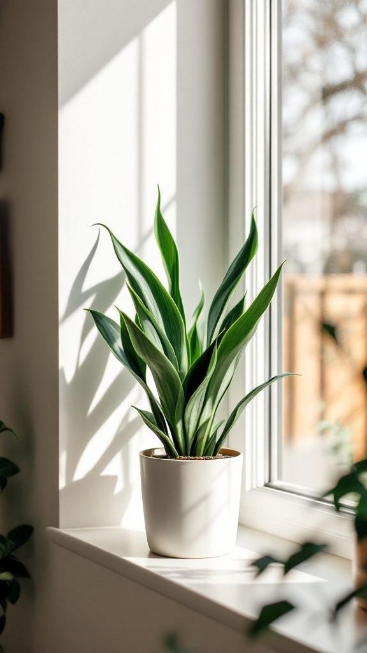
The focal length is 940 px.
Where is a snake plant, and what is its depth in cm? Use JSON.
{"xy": [181, 347], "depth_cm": 136.7}
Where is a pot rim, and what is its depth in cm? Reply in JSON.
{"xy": [187, 460], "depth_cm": 132.1}
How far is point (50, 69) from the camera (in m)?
1.436
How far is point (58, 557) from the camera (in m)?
1.456
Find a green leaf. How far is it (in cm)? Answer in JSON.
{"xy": [236, 345], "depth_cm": 130.6}
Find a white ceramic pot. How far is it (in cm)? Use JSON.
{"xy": [190, 504], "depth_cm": 130.0}
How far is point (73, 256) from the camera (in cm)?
142.7
